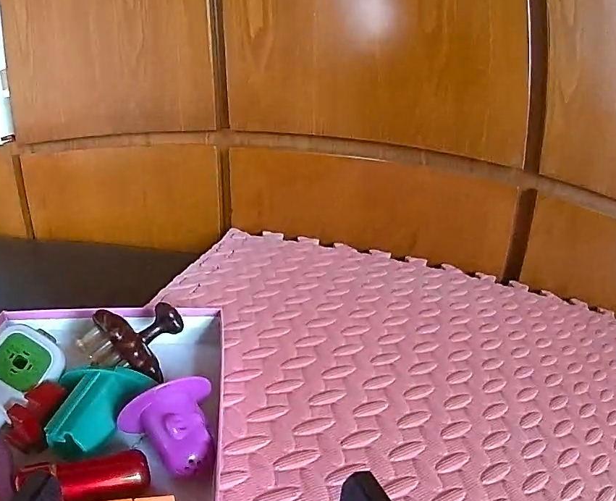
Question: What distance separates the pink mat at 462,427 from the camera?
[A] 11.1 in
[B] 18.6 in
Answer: A

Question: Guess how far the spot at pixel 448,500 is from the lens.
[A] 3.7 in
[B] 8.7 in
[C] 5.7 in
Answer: B

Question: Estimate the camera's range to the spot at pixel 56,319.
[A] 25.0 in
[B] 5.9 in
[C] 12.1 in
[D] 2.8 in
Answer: C

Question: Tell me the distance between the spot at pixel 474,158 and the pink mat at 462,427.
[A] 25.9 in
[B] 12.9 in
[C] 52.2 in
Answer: B

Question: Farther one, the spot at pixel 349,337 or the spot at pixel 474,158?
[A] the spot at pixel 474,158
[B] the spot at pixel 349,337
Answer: A

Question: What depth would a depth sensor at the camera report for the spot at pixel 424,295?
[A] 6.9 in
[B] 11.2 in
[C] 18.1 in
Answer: C

